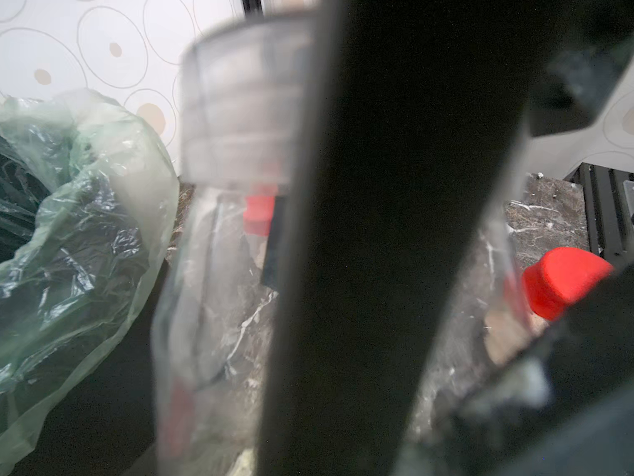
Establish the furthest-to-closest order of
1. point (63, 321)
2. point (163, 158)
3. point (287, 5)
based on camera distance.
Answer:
1. point (287, 5)
2. point (163, 158)
3. point (63, 321)

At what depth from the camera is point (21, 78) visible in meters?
0.389

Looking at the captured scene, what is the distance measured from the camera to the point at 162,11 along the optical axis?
508 millimetres

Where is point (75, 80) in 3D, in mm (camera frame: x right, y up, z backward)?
(-365, 224, -436)

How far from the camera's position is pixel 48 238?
0.125 meters

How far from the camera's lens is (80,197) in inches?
5.33

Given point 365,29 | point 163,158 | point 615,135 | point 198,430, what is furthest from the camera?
point 615,135

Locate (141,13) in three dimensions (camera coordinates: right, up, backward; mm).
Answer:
(-294, 353, -482)

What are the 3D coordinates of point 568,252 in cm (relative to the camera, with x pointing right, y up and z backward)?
(22.8, -1.2, -24.3)

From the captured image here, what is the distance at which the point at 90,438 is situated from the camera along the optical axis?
0.612 ft

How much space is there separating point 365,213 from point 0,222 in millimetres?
338

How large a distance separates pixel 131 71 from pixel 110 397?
516 mm

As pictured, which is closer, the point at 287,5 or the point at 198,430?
the point at 198,430

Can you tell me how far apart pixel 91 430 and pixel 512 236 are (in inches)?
20.54

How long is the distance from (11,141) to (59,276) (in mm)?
109

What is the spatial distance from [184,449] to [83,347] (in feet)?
0.366

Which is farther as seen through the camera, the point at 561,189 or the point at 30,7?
the point at 561,189

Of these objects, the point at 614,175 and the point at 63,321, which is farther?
the point at 614,175

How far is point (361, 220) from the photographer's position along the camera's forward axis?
0.108ft

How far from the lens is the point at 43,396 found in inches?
5.37

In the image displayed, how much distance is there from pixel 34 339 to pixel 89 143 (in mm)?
105

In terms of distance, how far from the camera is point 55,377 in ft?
0.449

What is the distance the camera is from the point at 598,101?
0.175 feet
